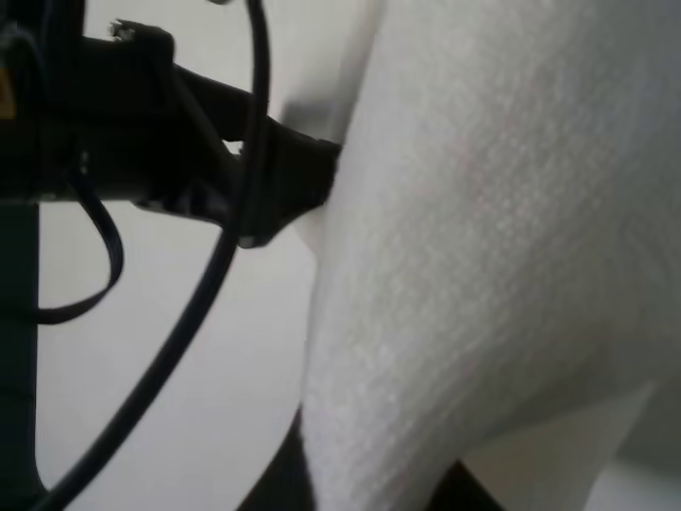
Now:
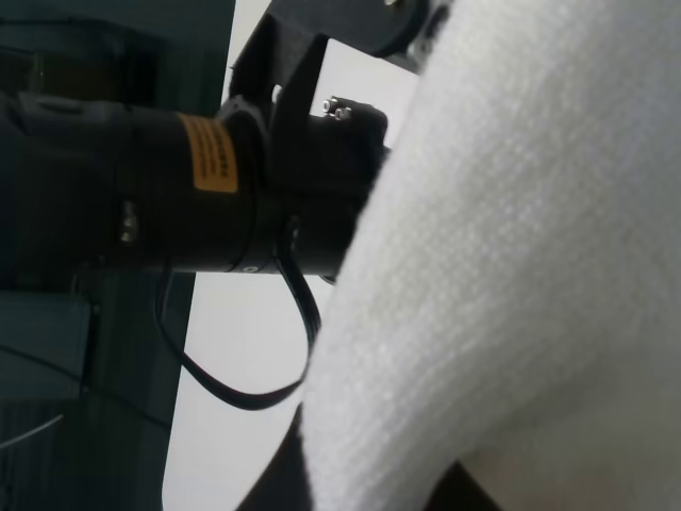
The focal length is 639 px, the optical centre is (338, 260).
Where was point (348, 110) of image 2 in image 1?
[131, 31]
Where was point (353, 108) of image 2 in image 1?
[138, 30]
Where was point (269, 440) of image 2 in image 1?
[130, 384]
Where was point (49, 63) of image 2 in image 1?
out of view
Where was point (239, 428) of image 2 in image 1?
[100, 379]
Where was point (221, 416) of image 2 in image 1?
[82, 371]
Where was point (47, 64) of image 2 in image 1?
out of view
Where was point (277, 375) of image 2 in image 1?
[130, 320]
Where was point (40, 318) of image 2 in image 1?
out of view
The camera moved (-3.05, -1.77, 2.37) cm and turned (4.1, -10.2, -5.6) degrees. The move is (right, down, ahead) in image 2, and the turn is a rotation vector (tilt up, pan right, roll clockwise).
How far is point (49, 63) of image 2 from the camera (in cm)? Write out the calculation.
In image 1: out of view, so can't triangulate
Depth by eye ~ 233.8 cm
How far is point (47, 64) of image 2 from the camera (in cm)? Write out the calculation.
In image 1: out of view, so can't triangulate
Depth by eye ~ 233.5 cm
